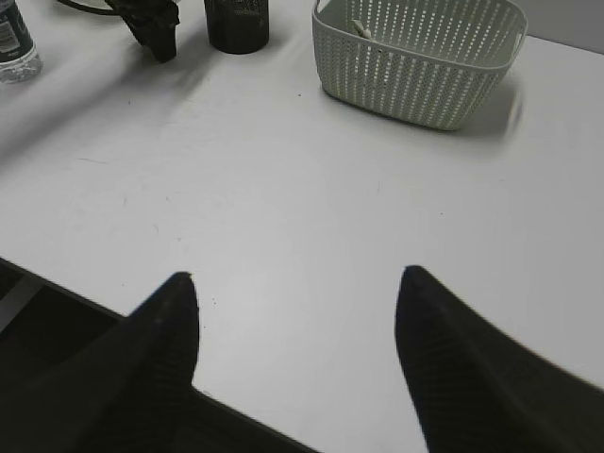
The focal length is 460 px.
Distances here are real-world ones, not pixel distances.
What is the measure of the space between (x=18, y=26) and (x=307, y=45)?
322 millimetres

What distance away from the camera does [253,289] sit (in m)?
0.373

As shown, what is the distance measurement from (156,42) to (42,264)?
28.1 cm

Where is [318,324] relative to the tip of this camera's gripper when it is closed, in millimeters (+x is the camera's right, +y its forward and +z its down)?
(12, 234, 63)

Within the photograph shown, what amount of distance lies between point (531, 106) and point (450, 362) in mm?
514

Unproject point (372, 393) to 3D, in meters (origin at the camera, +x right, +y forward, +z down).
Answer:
(0.048, 0.325, 0.128)

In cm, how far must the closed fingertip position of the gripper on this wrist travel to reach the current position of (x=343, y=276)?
26.4

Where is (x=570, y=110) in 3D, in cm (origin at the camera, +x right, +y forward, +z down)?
(29.6, 51.9, -11.0)

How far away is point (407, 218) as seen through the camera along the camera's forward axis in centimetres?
42.1

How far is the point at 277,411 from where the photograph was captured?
317mm

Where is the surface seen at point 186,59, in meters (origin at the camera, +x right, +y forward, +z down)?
(-0.142, 0.562, -0.180)

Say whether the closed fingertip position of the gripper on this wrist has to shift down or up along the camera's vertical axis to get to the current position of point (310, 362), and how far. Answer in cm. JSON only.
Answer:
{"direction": "down", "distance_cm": 8.6}

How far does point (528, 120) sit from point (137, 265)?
1.400 feet

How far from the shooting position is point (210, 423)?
352 millimetres

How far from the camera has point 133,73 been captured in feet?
1.780

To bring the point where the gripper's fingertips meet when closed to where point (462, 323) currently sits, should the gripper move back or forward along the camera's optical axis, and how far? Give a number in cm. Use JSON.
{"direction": "back", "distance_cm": 3.1}

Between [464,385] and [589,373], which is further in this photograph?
[589,373]

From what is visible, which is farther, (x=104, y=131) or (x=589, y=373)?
(x=104, y=131)

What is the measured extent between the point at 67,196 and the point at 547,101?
515 mm

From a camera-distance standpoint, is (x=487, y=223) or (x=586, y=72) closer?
(x=487, y=223)

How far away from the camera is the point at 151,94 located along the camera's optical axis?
0.519 meters

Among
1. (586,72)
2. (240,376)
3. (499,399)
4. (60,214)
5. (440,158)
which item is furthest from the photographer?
(586,72)

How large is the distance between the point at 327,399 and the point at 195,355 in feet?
0.752

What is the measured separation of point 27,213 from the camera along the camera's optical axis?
0.414 m

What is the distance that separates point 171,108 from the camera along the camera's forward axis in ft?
1.663

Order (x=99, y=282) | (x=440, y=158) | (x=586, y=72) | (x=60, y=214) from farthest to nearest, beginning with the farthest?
(x=586, y=72) > (x=440, y=158) > (x=60, y=214) > (x=99, y=282)

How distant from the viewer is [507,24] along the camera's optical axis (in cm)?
49.3
